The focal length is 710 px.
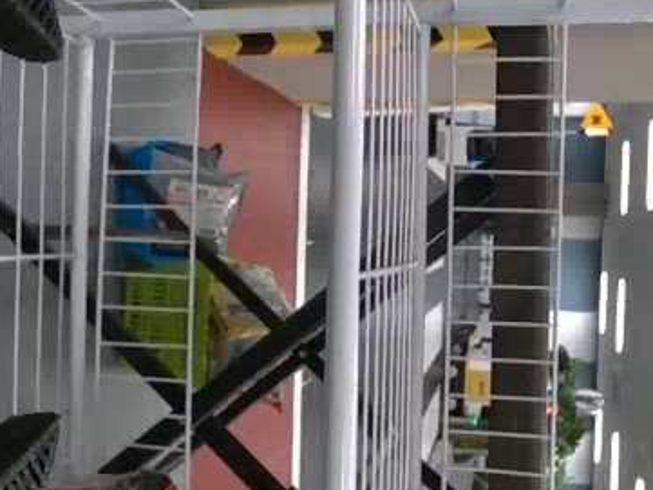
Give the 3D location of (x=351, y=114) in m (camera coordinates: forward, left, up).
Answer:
(0.256, -0.009, 0.047)

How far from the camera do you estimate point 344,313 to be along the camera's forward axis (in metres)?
0.257

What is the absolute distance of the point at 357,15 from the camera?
0.255m

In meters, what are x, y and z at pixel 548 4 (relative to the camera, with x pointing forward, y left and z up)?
(0.484, -0.154, 0.167)

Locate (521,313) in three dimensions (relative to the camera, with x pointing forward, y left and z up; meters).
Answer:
(0.483, -0.134, -0.047)

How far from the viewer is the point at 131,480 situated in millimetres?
443

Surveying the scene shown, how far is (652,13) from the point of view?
1.545ft

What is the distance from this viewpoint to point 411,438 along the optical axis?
1.592 feet

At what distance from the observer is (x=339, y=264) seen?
0.258m

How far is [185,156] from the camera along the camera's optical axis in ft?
4.565

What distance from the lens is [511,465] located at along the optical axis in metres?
0.500

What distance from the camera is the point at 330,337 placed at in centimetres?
25.8
